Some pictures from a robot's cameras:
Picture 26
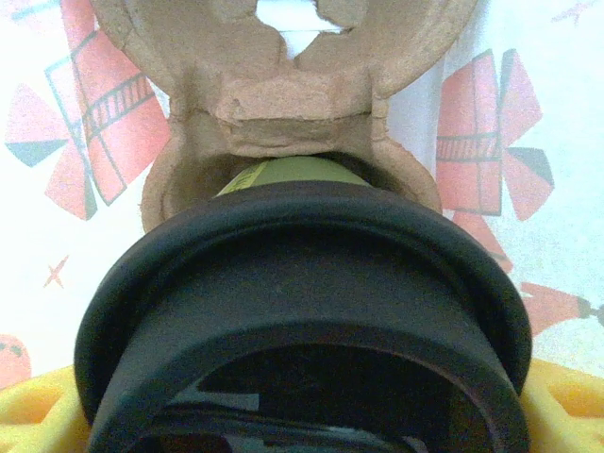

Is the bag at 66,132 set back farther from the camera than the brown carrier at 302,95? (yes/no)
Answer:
yes
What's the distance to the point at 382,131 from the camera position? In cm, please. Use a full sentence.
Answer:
The camera is separated from the point at 382,131 by 11.2 cm.
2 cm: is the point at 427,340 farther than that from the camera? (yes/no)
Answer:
yes
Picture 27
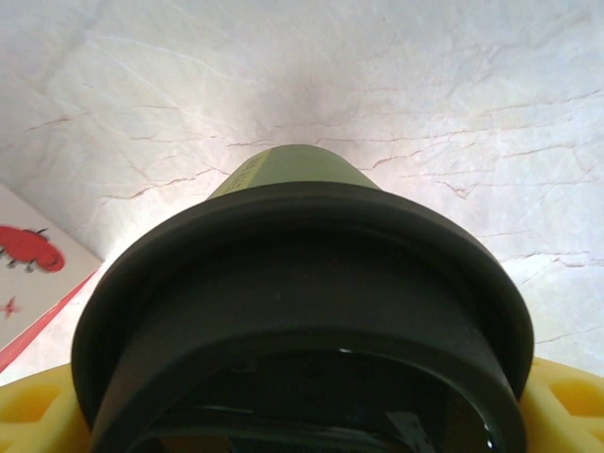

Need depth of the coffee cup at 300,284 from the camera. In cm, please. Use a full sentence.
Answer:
From where the picture was taken, the coffee cup at 300,284 is about 5.4 cm away.
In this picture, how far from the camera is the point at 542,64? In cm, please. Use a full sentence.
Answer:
Looking through the camera, the point at 542,64 is about 19.3 cm away.
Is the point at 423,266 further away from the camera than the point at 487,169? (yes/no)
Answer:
no
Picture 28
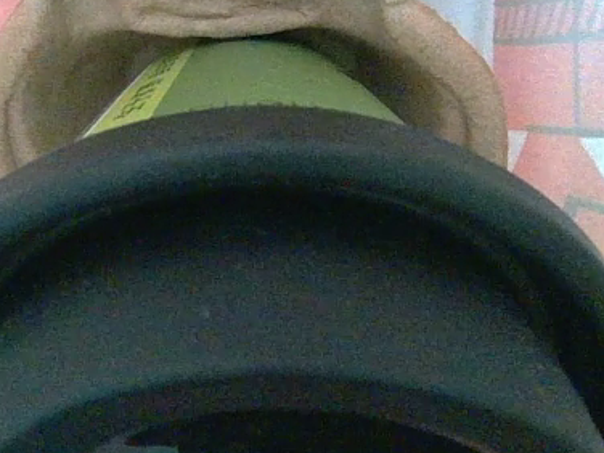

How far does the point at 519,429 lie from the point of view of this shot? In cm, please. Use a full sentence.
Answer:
The point at 519,429 has a depth from the camera of 5.5 cm.
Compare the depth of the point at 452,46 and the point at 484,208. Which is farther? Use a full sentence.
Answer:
Checking the point at 452,46 against the point at 484,208, the farther from the camera turns out to be the point at 452,46.
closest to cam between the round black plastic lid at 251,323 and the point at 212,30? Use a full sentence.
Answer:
Between the point at 212,30 and the round black plastic lid at 251,323, the nearer to the camera turns out to be the round black plastic lid at 251,323.
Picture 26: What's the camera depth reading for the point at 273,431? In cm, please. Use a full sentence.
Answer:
The depth of the point at 273,431 is 6.3 cm.
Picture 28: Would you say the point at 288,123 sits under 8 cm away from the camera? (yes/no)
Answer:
yes
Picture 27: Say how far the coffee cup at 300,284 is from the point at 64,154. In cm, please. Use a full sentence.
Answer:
The distance of the coffee cup at 300,284 from the point at 64,154 is about 20.6 cm.
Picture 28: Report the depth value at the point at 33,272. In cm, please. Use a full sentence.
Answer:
Measured from the camera, the point at 33,272 is 6.3 cm away.
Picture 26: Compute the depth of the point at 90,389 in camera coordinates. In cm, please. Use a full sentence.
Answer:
The distance from the camera to the point at 90,389 is 7.0 cm.
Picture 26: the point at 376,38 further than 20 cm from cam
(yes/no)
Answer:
no
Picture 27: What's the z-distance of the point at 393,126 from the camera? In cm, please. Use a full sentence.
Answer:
Relative to the camera, the point at 393,126 sits at a depth of 20.3 cm.
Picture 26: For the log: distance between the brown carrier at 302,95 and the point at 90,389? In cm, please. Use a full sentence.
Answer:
Going straight from the brown carrier at 302,95 to the point at 90,389 covers 9.4 cm.
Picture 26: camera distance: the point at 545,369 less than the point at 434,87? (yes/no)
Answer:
yes
